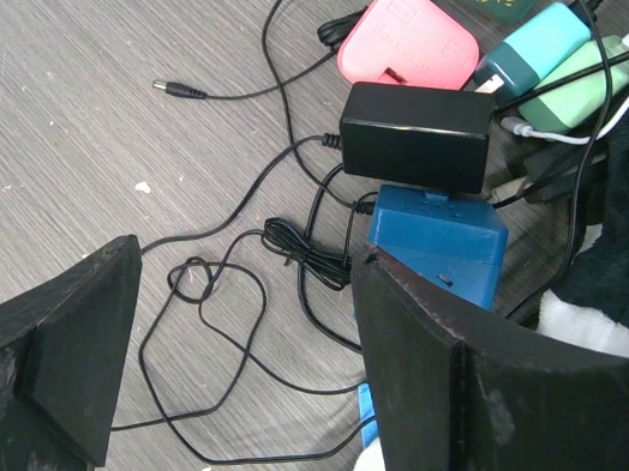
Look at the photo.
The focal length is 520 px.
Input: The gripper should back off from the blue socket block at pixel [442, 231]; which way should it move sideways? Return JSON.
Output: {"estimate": "left"}
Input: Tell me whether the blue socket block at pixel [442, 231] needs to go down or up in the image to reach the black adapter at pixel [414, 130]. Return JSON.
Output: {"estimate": "up"}
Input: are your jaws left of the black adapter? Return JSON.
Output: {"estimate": true}
